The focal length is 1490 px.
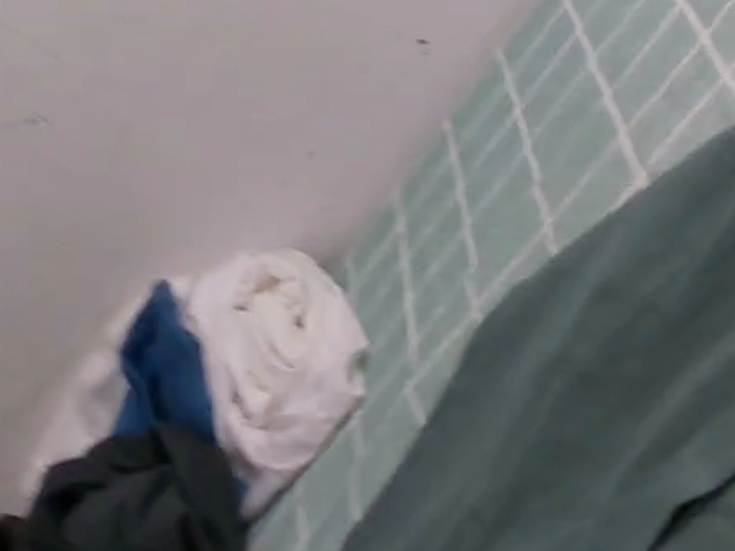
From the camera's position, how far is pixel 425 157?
31.40 inches

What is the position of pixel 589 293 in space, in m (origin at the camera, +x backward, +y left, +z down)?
(-0.477, -0.071, 0.006)

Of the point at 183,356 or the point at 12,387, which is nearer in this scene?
the point at 183,356

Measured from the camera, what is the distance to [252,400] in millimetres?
755

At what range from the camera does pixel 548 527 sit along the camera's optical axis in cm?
45.6

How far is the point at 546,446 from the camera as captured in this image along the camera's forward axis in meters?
0.463

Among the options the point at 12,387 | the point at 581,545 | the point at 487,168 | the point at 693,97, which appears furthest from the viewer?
the point at 12,387

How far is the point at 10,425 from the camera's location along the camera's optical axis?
89.6cm

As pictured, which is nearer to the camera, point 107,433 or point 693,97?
point 693,97

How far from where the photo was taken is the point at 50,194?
2.683ft

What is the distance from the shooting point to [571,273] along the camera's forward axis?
0.497 metres

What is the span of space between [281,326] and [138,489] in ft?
0.364

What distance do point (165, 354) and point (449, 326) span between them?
0.213 metres

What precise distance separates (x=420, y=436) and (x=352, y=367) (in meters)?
0.136

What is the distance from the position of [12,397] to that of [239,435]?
198 mm

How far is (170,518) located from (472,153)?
23.1 centimetres

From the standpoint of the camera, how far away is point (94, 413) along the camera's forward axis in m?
0.855

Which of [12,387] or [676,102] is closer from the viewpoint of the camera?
[676,102]

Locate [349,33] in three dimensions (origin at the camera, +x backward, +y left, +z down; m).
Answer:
(-0.781, 0.009, -0.125)

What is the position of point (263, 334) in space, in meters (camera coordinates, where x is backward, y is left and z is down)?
(-0.771, 0.054, 0.031)

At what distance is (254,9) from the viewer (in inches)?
30.37

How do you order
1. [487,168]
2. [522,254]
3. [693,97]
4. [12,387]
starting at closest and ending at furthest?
[693,97] → [522,254] → [487,168] → [12,387]

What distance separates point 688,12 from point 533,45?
0.152m
